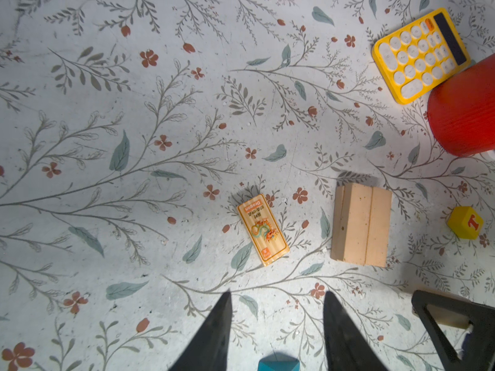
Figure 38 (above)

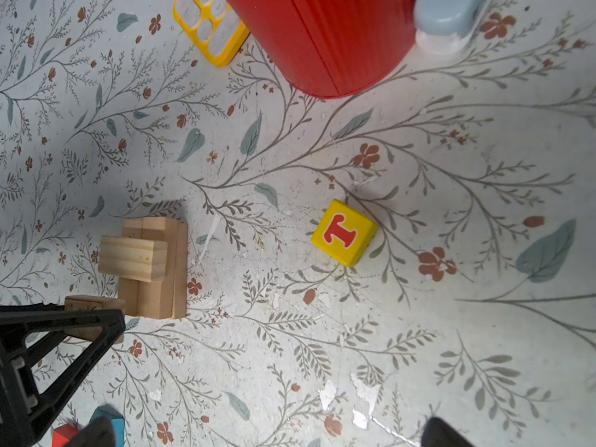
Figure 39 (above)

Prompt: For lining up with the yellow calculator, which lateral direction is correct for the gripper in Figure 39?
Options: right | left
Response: left

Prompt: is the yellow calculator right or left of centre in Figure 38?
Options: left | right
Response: right

